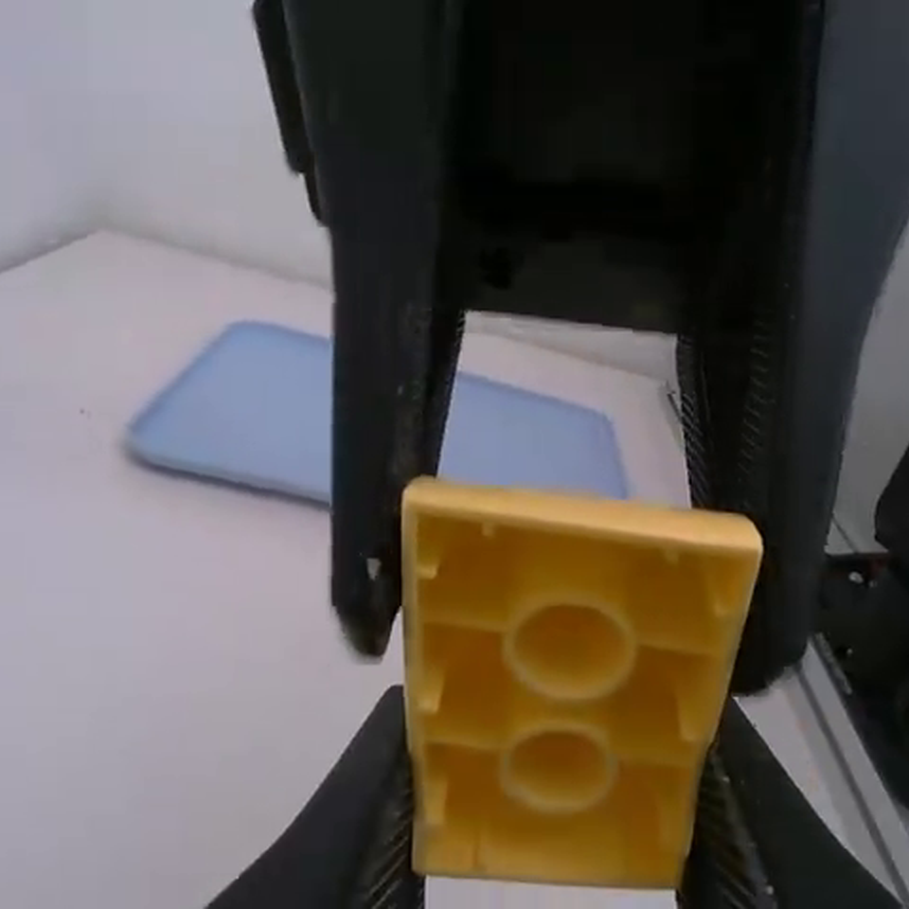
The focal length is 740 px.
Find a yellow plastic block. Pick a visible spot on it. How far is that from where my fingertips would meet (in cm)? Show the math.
Where the fingertips would meet: at (561, 729), depth ≈ 9.5 cm
Yellow plastic block: at (576, 623), depth ≈ 7.3 cm
Ahead = object depth − fingertip depth = 7.3 − 9.5 = -2.2 cm
Right of the fingertips ≈ 0.1 cm
Down from the fingertips ≈ -1.8 cm
Distance = √(ahead² + right² + down²) = √((-2.2)² + 0.1² + (-1.8)²) = 2.8 cm
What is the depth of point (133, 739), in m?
0.325
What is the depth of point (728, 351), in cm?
11.2
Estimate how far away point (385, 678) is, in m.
0.400
